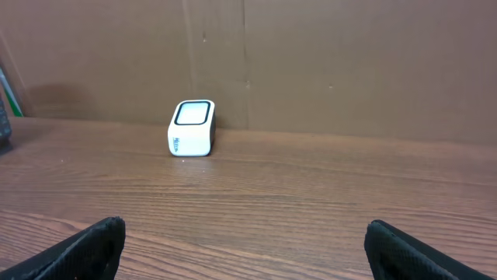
Along the gripper's pointing direction, how far is the fingertip plane from the scanner at pixel (x=191, y=127) (cm)?
41.1
Is the scanner at pixel (x=191, y=127) right of the gripper or left of it?
left
